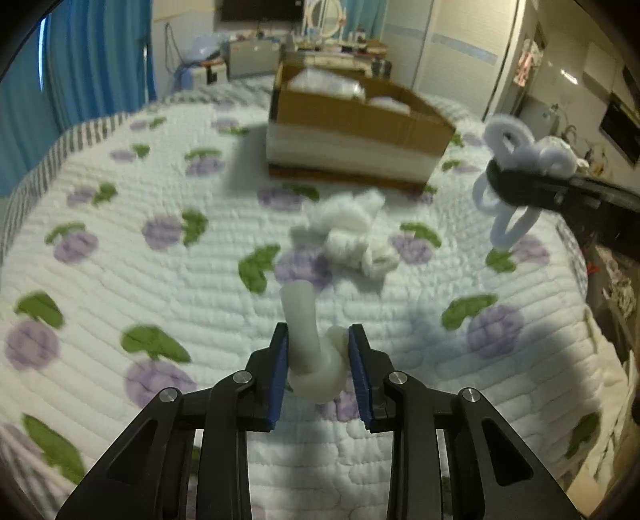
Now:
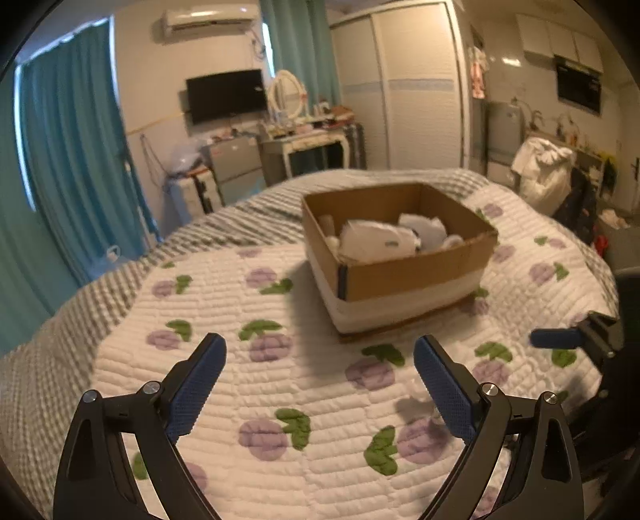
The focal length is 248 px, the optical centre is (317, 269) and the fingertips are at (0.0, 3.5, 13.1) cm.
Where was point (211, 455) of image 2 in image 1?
[112, 234]
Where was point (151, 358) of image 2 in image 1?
[106, 167]
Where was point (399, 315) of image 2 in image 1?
[327, 160]
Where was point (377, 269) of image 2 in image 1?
[307, 99]
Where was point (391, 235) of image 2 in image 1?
[337, 83]
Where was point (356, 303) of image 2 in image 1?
[283, 127]
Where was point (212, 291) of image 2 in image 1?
[179, 127]
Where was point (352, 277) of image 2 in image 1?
[282, 99]
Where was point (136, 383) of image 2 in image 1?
[84, 182]
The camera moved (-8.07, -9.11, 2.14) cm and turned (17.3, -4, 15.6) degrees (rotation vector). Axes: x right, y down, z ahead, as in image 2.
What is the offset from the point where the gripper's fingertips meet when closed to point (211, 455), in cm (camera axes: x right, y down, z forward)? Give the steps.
In image 1: (112, 234)
Lens distortion: too large to triangulate
Depth by eye ≈ 15.4 cm
Right of the camera ≈ -9.1 cm
Down from the camera ≈ 16.0 cm
From the fingertips = (right, down, depth) - fingertips = (-9.1, 16.0, 15.4) - (0.0, 3.5, 13.1) = (-9.1, 12.5, 2.3) cm
Between the fingers? no
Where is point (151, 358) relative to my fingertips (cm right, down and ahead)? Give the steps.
In image 1: (106, 167)
Lens distortion: too large to triangulate
Depth by eye ≈ 22.5 cm
Right of the camera ≈ -19.1 cm
Down from the camera ≈ 10.3 cm
From the fingertips = (right, down, depth) - fingertips = (-19.1, 10.3, 22.5) - (0.0, 3.5, 13.1) = (-19.1, 6.8, 9.4) cm
Between the fingers? no
